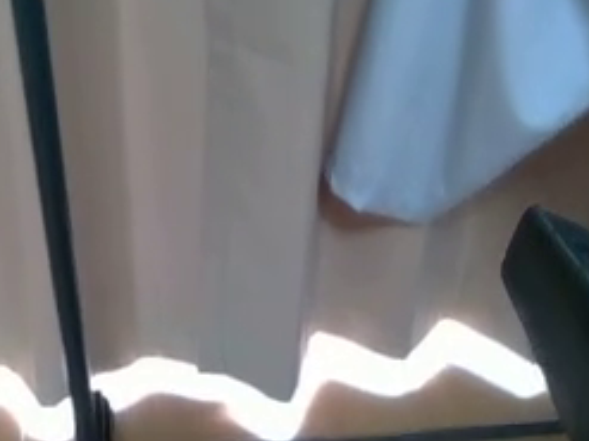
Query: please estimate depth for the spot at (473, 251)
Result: Roughly 99 centimeters.
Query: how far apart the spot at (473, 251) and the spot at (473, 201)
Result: Roughly 9 centimeters.
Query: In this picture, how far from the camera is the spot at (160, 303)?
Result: Roughly 96 centimeters.
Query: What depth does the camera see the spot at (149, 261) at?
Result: Roughly 92 centimeters.
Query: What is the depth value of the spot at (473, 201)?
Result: Roughly 93 centimeters.
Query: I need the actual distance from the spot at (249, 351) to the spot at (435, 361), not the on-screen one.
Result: Roughly 28 centimeters.
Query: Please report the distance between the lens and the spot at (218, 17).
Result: Roughly 72 centimeters.
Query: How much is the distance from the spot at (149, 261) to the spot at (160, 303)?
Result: Roughly 7 centimeters.
